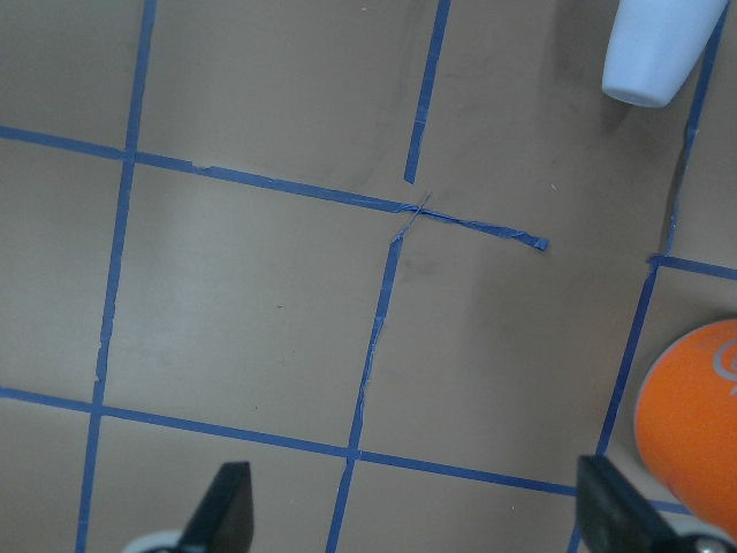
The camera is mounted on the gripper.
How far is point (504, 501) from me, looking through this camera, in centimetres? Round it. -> About 53 centimetres.
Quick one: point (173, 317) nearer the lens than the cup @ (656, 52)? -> No
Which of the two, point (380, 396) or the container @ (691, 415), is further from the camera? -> Point (380, 396) is the farther one.
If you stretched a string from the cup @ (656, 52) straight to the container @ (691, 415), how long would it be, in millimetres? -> Roughly 286 millimetres.
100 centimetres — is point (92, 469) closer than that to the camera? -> Yes
